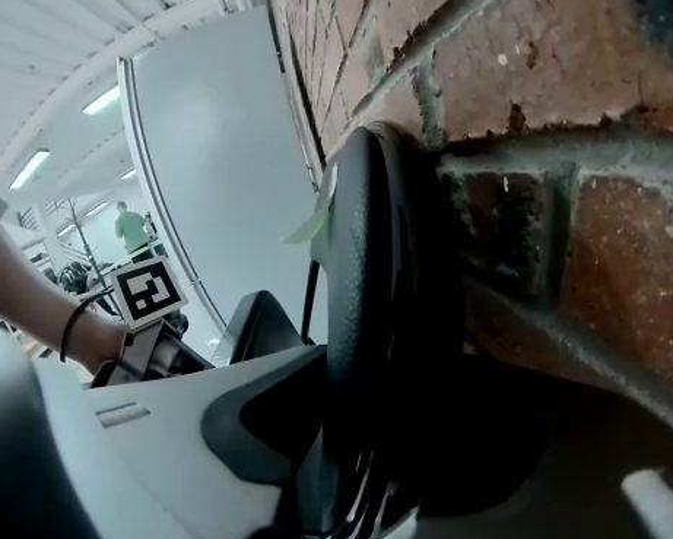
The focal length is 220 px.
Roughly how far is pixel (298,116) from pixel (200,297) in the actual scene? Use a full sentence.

The distance of pixel (298,116) from pixel (200,297) is about 71.6 cm.

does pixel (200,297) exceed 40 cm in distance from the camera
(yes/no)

yes

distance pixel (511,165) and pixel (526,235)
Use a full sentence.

The real-world distance between pixel (511,165) and pixel (526,235) is approximately 2.3 cm.

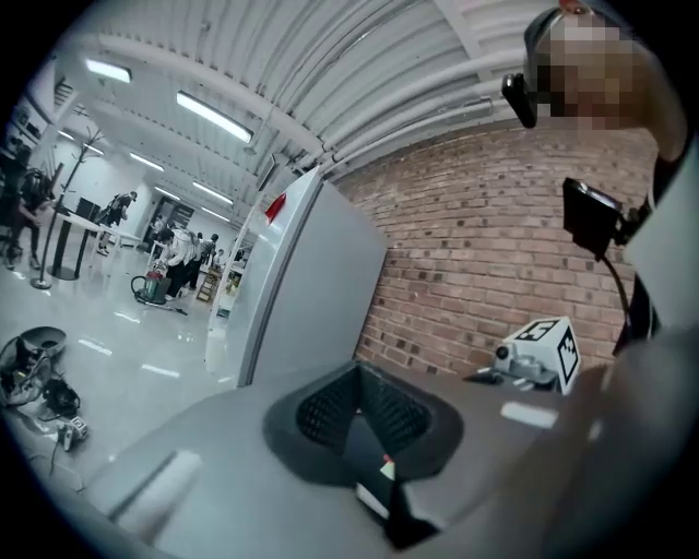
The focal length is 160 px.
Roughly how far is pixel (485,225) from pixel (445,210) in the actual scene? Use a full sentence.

The distance of pixel (485,225) from pixel (445,210) is about 23.2 cm.

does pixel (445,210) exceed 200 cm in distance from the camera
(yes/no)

no

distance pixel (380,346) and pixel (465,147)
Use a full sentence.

The real-world distance between pixel (380,346) and pixel (465,147) is approximately 131.6 cm.

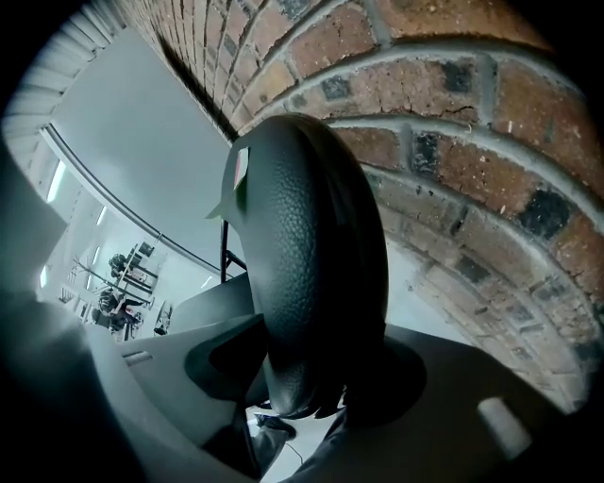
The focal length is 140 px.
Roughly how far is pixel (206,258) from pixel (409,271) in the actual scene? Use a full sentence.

The distance of pixel (206,258) from pixel (409,271) is about 85.7 cm.

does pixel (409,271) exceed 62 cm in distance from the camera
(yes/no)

no

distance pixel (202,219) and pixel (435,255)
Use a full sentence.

The real-world distance between pixel (202,219) and pixel (435,255) is approximately 79.2 cm.

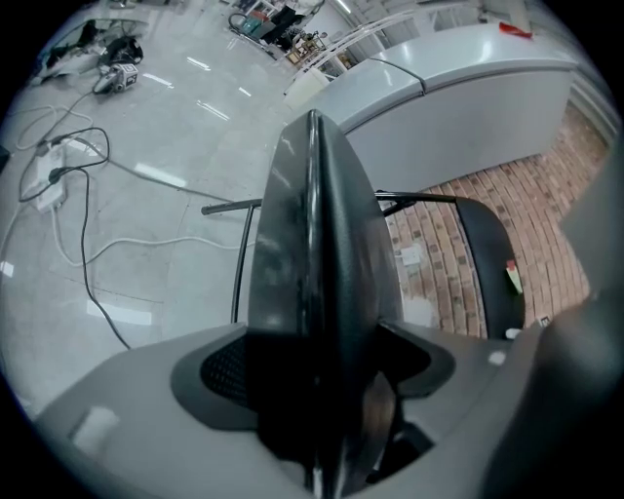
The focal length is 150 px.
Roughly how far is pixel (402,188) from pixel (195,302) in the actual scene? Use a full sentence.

The distance of pixel (402,188) from pixel (195,302) is about 96.3 cm.

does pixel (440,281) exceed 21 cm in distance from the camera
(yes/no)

yes

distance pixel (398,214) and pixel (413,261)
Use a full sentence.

The real-world distance between pixel (398,214) and pixel (413,261) is approximately 27.0 cm.

